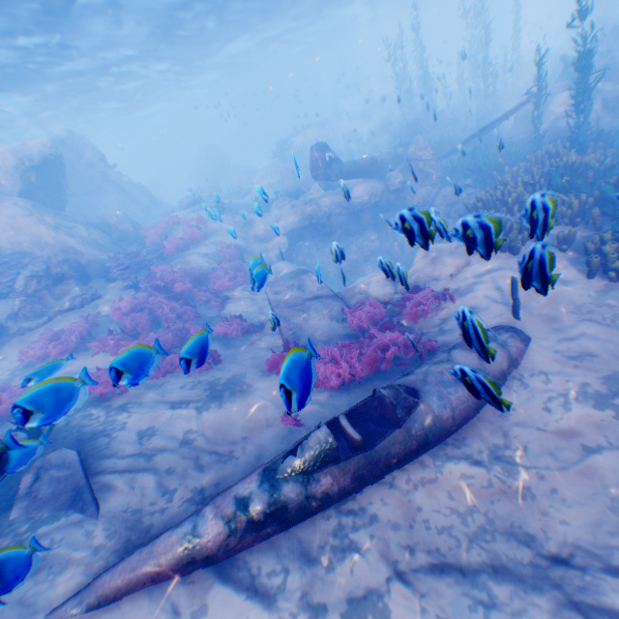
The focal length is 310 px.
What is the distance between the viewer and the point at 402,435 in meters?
4.93

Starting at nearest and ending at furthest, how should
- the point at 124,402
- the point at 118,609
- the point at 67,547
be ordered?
the point at 118,609
the point at 67,547
the point at 124,402

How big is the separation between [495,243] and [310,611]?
4.77 metres

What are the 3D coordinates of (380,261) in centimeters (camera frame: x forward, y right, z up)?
(521, 120, 81)

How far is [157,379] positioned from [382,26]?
74.8m

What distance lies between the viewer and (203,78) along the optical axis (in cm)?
3997

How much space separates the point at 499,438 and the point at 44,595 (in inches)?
258

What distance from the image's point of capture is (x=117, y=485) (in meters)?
5.07

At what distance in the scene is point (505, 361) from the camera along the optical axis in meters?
5.88

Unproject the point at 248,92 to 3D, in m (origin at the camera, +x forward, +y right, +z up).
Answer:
(52.22, -10.36, 36.63)

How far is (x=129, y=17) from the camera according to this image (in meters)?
17.8

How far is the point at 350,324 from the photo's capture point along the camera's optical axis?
8.43 meters

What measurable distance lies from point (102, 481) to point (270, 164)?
31.4 metres

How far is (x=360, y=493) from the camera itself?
15.5 ft

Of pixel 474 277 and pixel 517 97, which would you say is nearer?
pixel 474 277

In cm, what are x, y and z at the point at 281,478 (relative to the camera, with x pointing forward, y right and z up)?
(443, -39, -241)

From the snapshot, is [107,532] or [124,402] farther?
[124,402]

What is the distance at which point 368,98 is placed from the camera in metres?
46.2

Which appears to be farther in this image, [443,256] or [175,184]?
[175,184]

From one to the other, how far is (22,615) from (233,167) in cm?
4204

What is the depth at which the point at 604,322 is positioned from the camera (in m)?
6.23

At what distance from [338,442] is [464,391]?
242 centimetres

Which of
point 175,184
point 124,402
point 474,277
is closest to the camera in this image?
point 124,402
